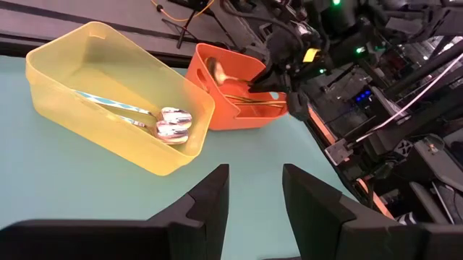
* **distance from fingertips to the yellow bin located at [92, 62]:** 31 centimeters.
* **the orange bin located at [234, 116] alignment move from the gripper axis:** Move 1 centimeter to the left and 5 centimeters down.
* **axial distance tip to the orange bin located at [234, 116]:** 25 centimeters.
